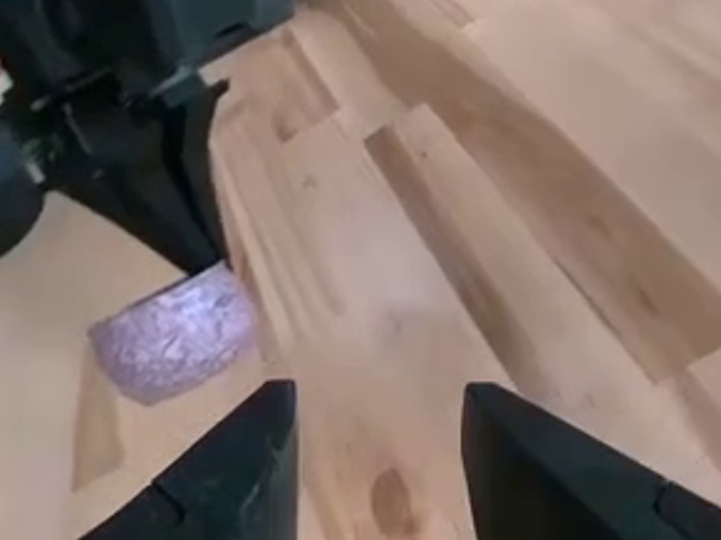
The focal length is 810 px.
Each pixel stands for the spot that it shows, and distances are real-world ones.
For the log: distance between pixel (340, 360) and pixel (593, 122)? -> 175 mm
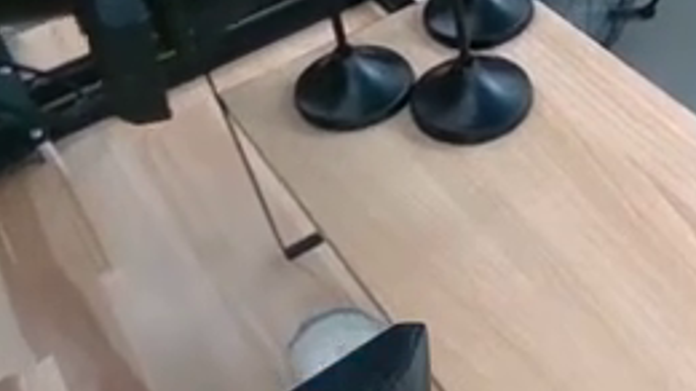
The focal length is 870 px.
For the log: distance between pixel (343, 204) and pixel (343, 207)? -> 2 mm
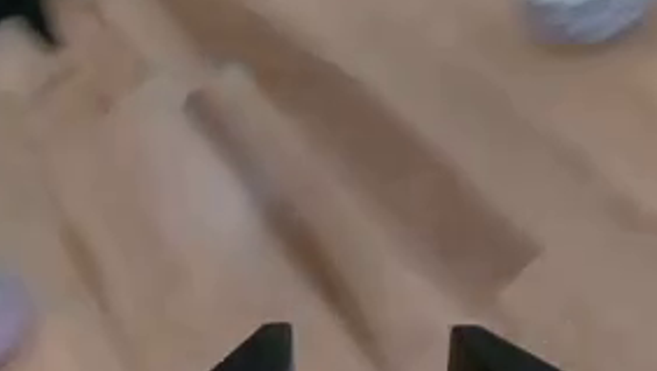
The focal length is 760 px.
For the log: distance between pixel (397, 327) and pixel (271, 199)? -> 105 mm
